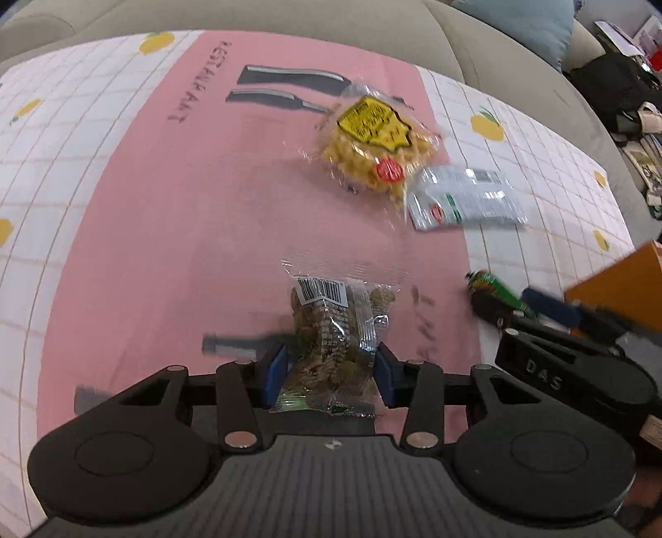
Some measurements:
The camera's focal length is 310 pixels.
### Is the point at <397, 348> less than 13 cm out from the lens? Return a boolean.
False

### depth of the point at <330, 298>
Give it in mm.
Approximately 137 mm.

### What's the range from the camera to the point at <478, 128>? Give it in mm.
Approximately 311 mm.

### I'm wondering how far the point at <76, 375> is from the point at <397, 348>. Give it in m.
Approximately 0.197 m.

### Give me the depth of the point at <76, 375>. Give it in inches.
Approximately 5.0 in.

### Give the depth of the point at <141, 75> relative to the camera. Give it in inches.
Approximately 8.9 in.

